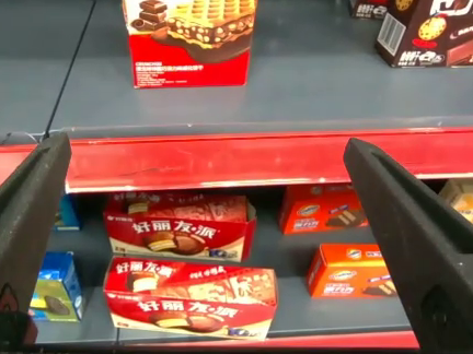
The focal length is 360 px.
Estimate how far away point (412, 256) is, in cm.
8.6
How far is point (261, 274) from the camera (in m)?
0.520
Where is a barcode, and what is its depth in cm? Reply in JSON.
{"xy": [391, 33], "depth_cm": 33.9}
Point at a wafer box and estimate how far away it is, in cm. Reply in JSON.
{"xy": [347, 273], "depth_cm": 55.8}
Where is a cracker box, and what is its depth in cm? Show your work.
Pixel: (209, 299)
Endpoints: (105, 291), (276, 305)
Apparent size = √((276 − 105)² + (305 − 291)²) = 172 px
Real size ≈ 24.0 cm
Distance from the camera = focal length × real size / apparent size = 360 × 24.0 / 172 = 50.2 cm
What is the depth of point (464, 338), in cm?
7.0
